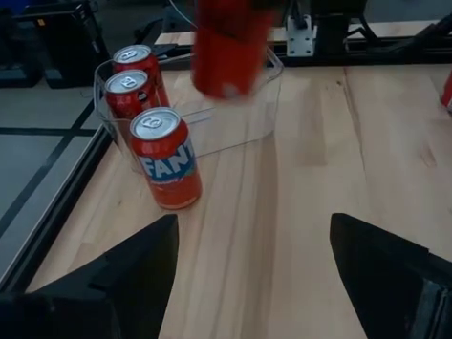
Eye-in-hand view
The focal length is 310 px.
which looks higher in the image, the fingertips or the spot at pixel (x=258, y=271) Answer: the fingertips
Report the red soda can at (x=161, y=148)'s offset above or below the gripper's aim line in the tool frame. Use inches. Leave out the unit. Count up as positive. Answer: -1.1
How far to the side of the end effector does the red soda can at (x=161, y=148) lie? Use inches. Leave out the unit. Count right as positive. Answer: -2.9
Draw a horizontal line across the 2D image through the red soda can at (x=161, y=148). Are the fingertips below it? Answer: yes
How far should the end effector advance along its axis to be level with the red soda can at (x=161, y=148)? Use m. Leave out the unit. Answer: 0.215
